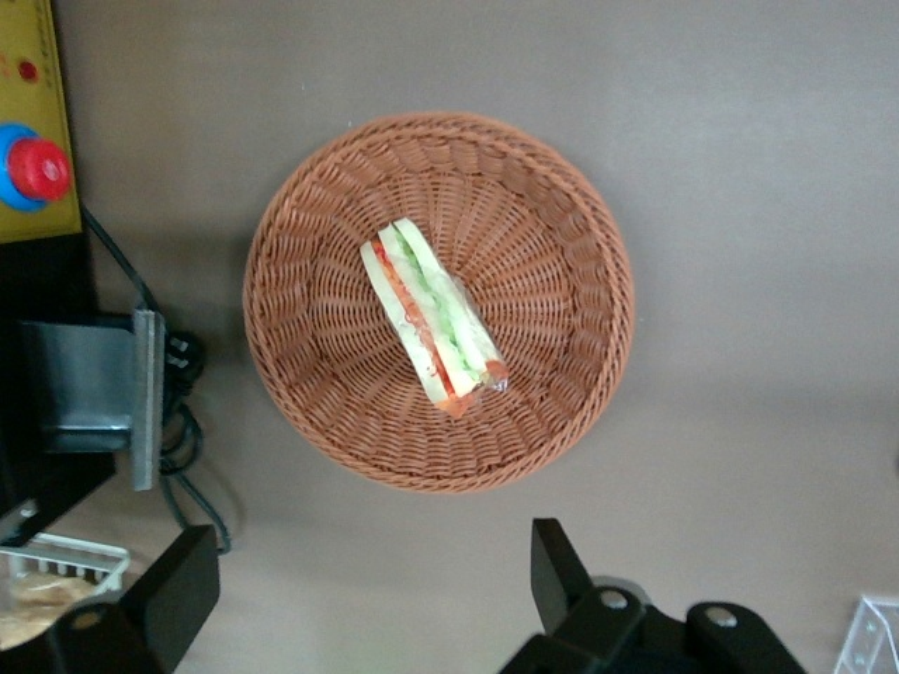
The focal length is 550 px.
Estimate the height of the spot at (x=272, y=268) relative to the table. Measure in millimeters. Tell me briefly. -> Measured up from the table, the spot at (x=272, y=268) is at 42 millimetres.
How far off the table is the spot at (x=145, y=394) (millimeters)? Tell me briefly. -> Measured up from the table, the spot at (x=145, y=394) is at 74 millimetres.
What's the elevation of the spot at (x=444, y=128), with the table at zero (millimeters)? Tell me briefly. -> Measured up from the table, the spot at (x=444, y=128) is at 52 millimetres.
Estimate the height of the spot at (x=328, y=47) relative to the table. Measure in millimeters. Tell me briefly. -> Relative to the table, the height of the spot at (x=328, y=47) is 0 millimetres.
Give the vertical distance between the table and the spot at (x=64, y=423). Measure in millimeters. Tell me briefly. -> Measured up from the table, the spot at (x=64, y=423) is at 65 millimetres.
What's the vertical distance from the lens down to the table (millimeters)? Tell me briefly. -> The lens's height over the table is 449 millimetres.
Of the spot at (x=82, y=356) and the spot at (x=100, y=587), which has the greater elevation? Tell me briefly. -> Of the spot at (x=82, y=356) and the spot at (x=100, y=587), the spot at (x=82, y=356) is higher.
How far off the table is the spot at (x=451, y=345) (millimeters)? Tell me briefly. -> The spot at (x=451, y=345) is 107 millimetres above the table.
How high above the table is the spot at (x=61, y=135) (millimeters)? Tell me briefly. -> Relative to the table, the height of the spot at (x=61, y=135) is 20 millimetres.
